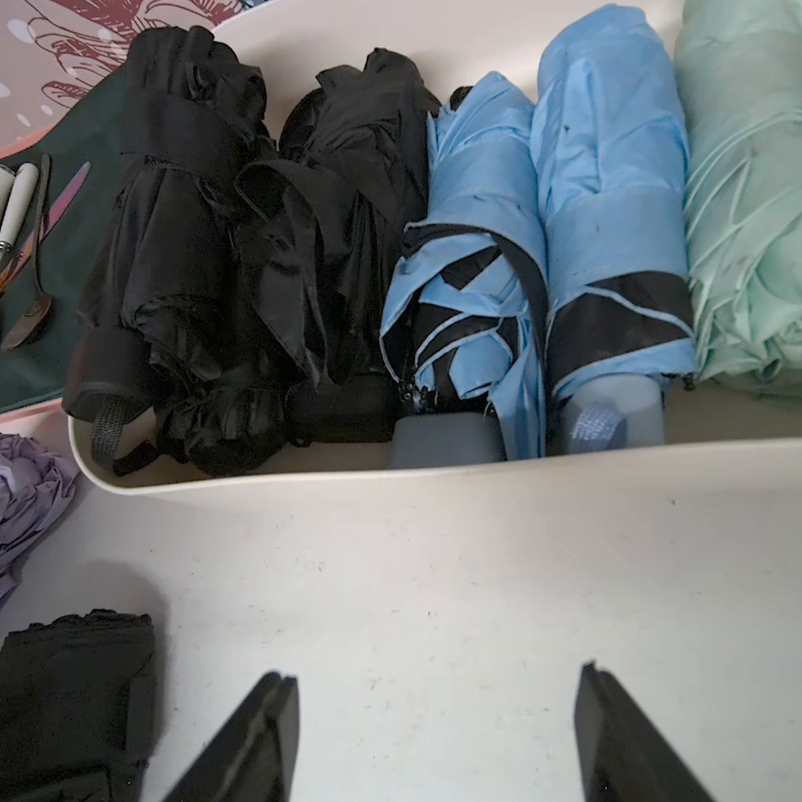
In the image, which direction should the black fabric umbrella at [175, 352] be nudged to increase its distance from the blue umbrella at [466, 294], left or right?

left

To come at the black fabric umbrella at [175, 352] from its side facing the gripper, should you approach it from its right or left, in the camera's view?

right

